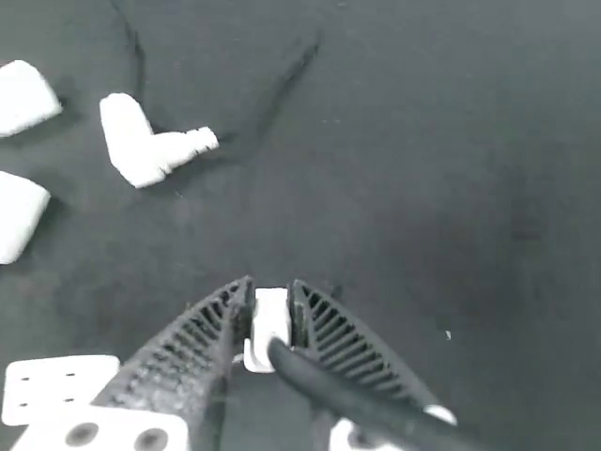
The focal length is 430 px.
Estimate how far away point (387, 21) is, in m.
0.30
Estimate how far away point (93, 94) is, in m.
0.29
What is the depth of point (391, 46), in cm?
29.2
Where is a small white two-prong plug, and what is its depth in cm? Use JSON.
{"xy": [268, 330], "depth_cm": 11.6}
